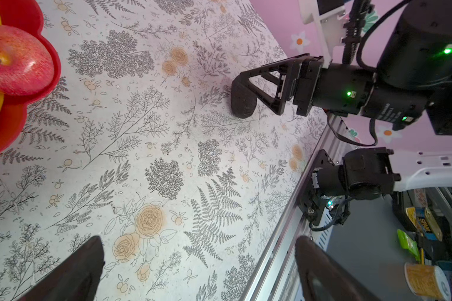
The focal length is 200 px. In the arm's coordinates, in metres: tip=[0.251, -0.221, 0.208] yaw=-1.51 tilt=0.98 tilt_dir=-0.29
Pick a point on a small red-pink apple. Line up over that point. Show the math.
Small red-pink apple: pixel (8, 57)
Where the gripper would land: (128, 237)
Offset right in the image ≈ -0.143 m
Offset up in the image ≈ 0.146 m
Image right, in the arm's axes = (cos(yaw), sin(yaw)) = (cos(-1.51), sin(-1.51)) = (0.061, -0.998)
Image up, in the arm's axes = (-sin(yaw), cos(yaw)) = (0.998, 0.061)
Move = offset right × image right + offset up × image up = -0.143 × (0.061, -0.998) + 0.146 × (0.998, 0.061) = (0.137, 0.152) m
Goal = tip + move = (0.251, -0.221) + (0.137, 0.152) = (0.388, -0.069) m
Distance to move = √(0.137² + 0.152²) = 0.205 m
Lined up before the move (within 0.02 m)? 0.205 ≥ 0.02, so no
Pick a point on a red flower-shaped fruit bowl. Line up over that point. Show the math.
Red flower-shaped fruit bowl: pixel (18, 8)
Where the gripper would land: (128, 237)
Offset right in the image ≈ -0.171 m
Offset up in the image ≈ 0.237 m
Image right, in the arm's axes = (cos(yaw), sin(yaw)) = (cos(-1.51), sin(-1.51)) = (0.061, -0.998)
Image up, in the arm's axes = (-sin(yaw), cos(yaw)) = (0.998, 0.061)
Move = offset right × image right + offset up × image up = -0.171 × (0.061, -0.998) + 0.237 × (0.998, 0.061) = (0.226, 0.185) m
Goal = tip + move = (0.251, -0.221) + (0.226, 0.185) = (0.477, -0.036) m
Distance to move = √(0.226² + 0.185²) = 0.292 m
Lined up before the move (within 0.02 m)? 0.292 ≥ 0.02, so no
